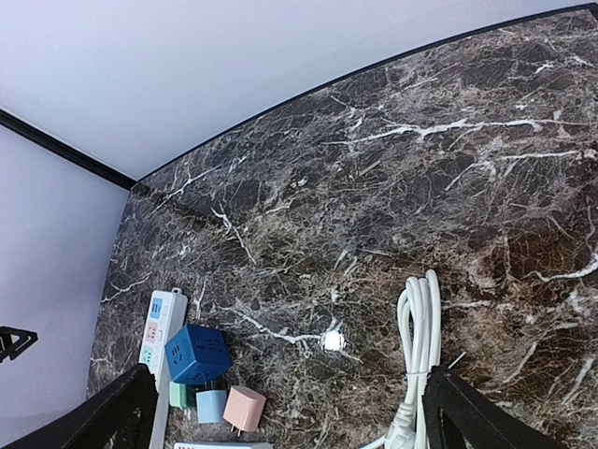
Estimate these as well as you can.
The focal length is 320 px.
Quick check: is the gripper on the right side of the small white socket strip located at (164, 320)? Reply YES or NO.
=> YES
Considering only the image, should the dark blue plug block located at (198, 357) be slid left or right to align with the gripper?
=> Right
